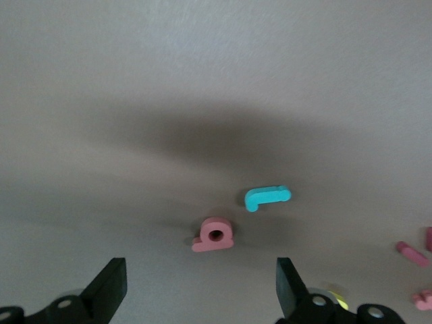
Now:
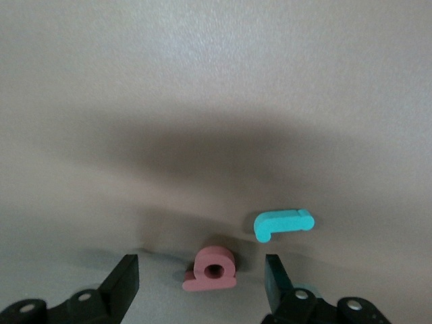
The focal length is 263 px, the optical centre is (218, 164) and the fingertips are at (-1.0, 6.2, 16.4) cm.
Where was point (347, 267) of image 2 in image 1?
[319, 229]
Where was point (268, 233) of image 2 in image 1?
[255, 204]
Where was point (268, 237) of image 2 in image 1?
[256, 207]
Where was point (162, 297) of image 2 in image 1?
[176, 257]
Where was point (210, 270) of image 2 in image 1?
[213, 235]
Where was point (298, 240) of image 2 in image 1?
[279, 209]
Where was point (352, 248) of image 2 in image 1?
[322, 214]
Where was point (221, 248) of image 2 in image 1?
[220, 218]
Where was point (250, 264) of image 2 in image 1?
[243, 228]
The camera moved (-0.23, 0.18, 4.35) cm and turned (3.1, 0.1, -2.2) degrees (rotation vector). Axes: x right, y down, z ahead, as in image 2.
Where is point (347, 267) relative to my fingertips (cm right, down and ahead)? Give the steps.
Same point in image 1: (319, 229)
Lens distortion: small
With the camera's turn undone = (319, 229) rotated by (-3.1, -0.1, 2.2) degrees = (317, 248)
Disparity in x = 317 - 347 = -30 px
Pixels from centre = 317 - 218 = 99 px
Depth = (focal length × move right - pixels from centre × move ahead) / disparity = (263 × (-0.23) - 99 × 4.35) / (-30) = (-60.49 - 430.65) / (-30) = -491.14 / (-30) = 16.4 cm
Right of the camera ≈ 8.2 cm
Down from the camera ≈ 6.5 cm
From the fingertips = (right, down, depth) - fingertips = (8.2, 6.5, 16.4) - (-1.0, 6.2, 16.4) = (9.2, 0.3, 0.0) cm
Between the fingers? no
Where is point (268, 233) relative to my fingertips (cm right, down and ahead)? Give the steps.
Same point in image 1: (255, 204)
Lens distortion: small
With the camera's turn undone = (255, 204) rotated by (-3.1, -0.1, 2.2) degrees = (253, 220)
Disparity in x = 253 - 268 = -15 px
Pixels from centre = 253 - 218 = 35 px
Depth = (focal length × move right - pixels from centre × move ahead) / disparity = (263 × (-0.23) - 35 × 4.35) / (-15) = (-60.49 - 152.25) / (-15) = -212.74 / (-15) = 14.2 cm
Right of the camera = (x - centre x) × depth / focal length = (268 - 218) × 14.2 / 263 = 2.7 cm
Down from the camera = (y - centre y) × depth / focal length = (233 - 164) × 14.2 / 263 = 3.7 cm
From the fingertips = (right, down, depth) - fingertips = (2.7, 3.7, 14.2) - (-1.0, 6.2, 16.4) = (3.7, -2.5, -2.2) cm
Between the fingers? no
